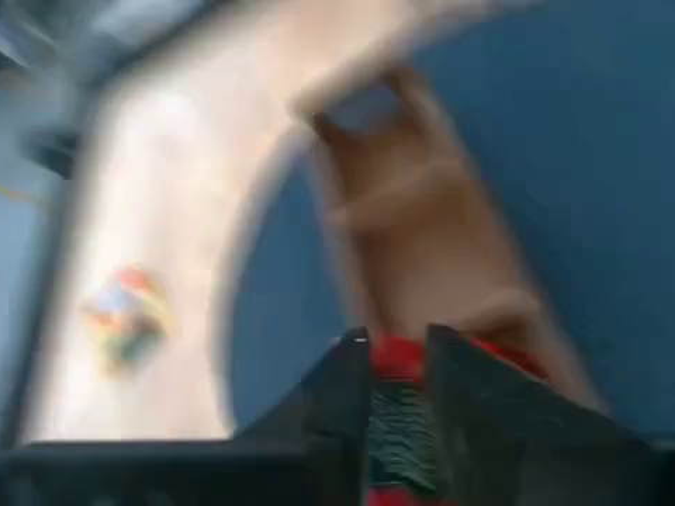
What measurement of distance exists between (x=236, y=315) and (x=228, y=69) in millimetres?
264

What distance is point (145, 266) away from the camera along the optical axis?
387 millimetres

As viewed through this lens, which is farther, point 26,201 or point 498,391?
point 26,201

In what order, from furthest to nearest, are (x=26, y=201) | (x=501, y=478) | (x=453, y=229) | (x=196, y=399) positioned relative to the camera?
1. (x=26, y=201)
2. (x=196, y=399)
3. (x=453, y=229)
4. (x=501, y=478)

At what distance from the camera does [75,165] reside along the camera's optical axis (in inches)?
20.46

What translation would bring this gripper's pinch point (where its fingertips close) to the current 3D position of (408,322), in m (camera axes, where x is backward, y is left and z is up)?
(-0.121, -0.023, -0.015)

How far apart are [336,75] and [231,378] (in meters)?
0.243

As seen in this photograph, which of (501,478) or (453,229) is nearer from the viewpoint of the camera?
(501,478)

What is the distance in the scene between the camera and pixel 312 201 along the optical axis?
318 mm

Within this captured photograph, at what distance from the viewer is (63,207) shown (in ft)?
1.626

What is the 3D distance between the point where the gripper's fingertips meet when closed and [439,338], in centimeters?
1.8

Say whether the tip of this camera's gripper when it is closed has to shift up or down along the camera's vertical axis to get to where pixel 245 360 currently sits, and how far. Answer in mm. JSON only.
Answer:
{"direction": "down", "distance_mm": 48}

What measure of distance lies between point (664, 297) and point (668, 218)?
0.038 metres

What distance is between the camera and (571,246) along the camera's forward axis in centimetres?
22.0

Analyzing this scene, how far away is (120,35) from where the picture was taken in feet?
1.893

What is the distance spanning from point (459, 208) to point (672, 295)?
4.08 inches

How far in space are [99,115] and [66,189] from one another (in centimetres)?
10.5

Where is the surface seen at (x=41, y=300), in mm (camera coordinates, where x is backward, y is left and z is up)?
(-436, 281, -45)

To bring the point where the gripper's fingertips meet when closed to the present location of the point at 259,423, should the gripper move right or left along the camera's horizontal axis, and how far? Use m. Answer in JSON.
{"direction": "left", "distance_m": 0.024}

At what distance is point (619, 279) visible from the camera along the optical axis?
0.668ft

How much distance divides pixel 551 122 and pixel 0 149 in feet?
12.071

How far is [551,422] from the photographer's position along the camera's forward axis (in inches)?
2.35

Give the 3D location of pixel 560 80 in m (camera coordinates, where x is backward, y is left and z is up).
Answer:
(-0.259, -0.129, 0.100)

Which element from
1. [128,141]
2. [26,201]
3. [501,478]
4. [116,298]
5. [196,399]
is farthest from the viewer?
[26,201]

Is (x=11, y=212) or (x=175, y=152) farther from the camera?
(x=11, y=212)

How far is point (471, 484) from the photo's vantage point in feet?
0.239

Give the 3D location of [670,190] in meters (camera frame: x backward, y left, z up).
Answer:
(-0.207, -0.156, 0.029)
